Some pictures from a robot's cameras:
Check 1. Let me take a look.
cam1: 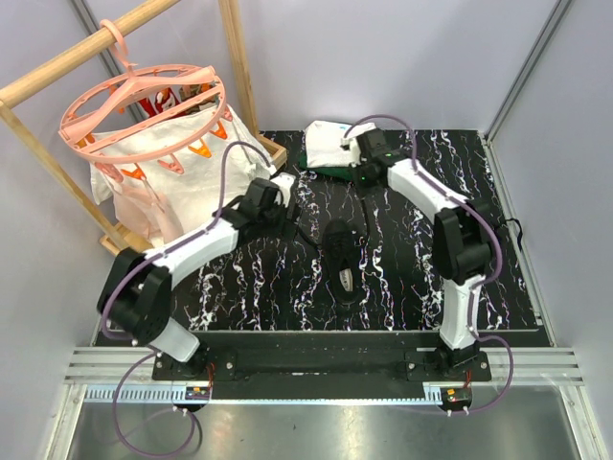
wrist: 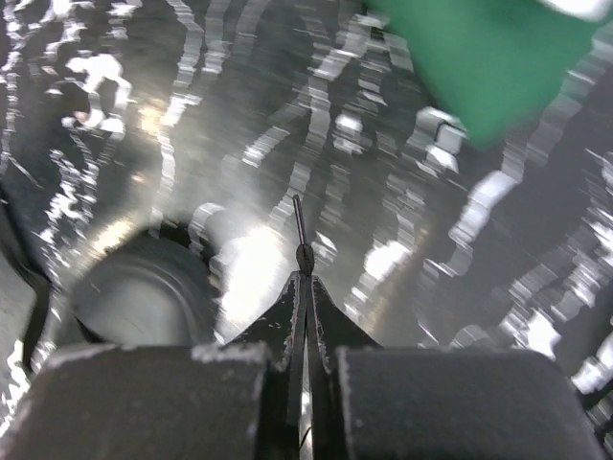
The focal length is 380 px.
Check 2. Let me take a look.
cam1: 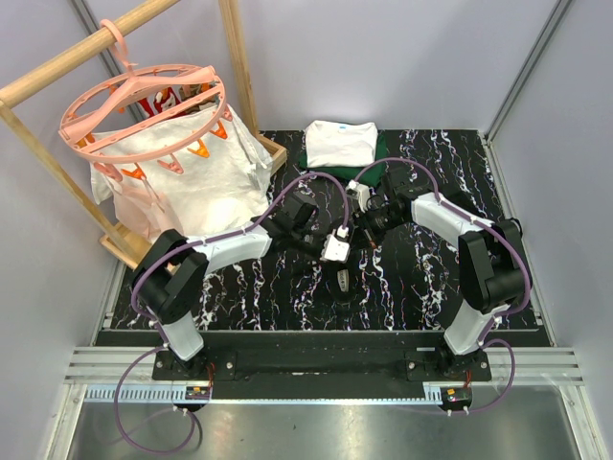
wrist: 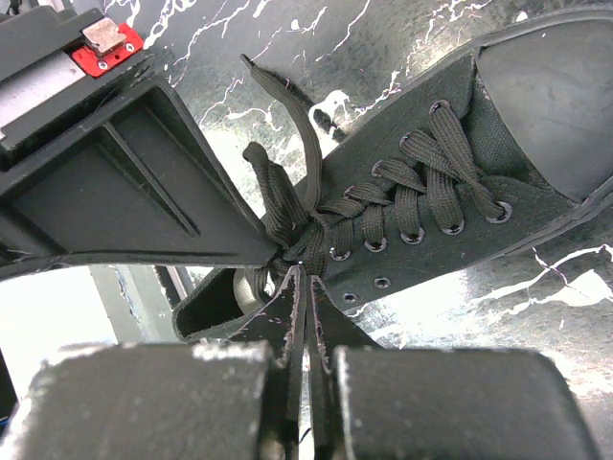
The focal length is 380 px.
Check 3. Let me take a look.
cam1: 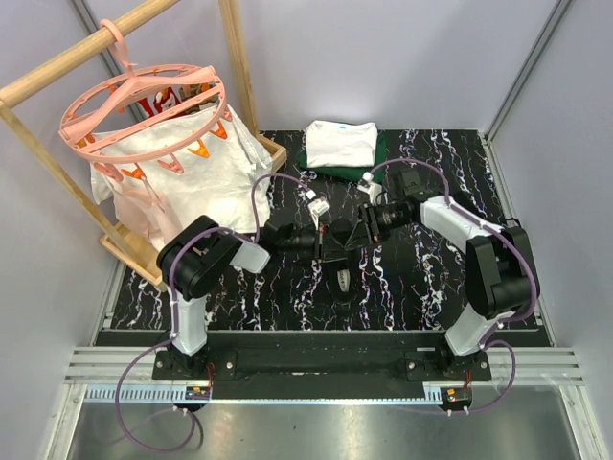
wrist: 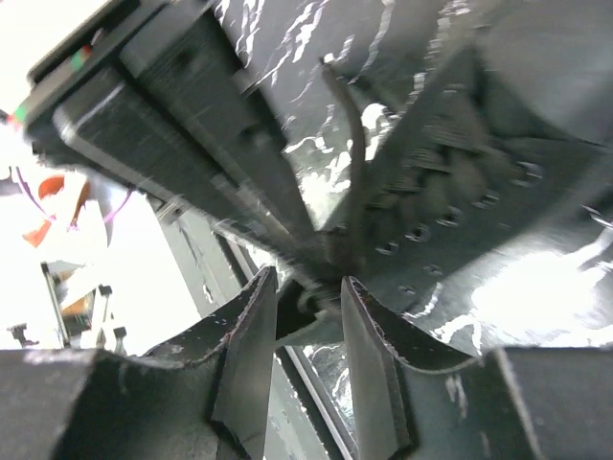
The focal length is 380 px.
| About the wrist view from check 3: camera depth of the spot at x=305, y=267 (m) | 0.153 |
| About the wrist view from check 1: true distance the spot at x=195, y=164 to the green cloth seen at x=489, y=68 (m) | 0.169 |
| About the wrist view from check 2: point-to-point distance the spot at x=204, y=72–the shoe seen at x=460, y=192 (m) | 0.222 |
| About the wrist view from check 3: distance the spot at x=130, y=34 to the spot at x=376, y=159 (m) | 0.131 |
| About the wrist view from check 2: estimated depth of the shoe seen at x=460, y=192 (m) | 0.139 |
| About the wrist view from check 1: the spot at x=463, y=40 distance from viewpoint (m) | 0.193 |
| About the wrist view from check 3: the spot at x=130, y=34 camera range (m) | 0.104 |
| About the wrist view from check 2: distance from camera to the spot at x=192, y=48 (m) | 0.283 |
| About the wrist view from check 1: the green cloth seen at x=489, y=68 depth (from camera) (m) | 0.198 |
